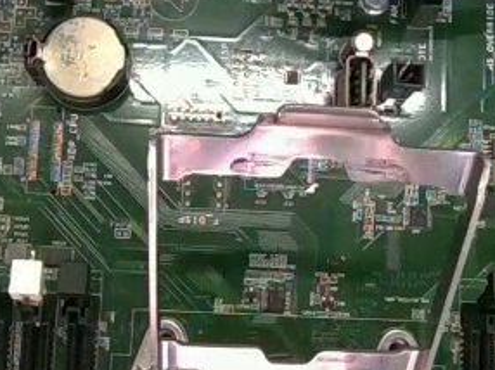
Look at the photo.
For a two-finger grasp, how wide is the coin battery? Answer in mm. Tell me briefly.

Looks like 23 millimetres.

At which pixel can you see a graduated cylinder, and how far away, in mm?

I don't see the graduated cylinder anywhere in the frame.

